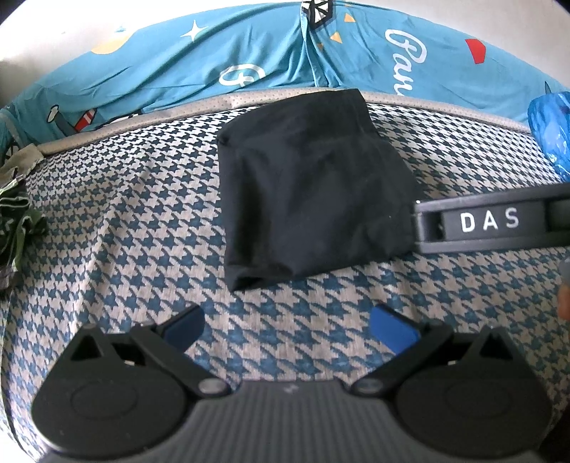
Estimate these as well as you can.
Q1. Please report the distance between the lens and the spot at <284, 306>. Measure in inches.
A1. 7.7

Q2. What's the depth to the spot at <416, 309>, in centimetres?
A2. 18.8

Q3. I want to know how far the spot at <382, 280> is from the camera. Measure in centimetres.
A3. 20.6

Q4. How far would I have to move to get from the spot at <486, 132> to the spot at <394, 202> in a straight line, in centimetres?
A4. 34.2

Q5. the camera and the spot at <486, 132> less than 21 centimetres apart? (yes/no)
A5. No

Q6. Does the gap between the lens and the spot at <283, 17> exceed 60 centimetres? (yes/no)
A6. No

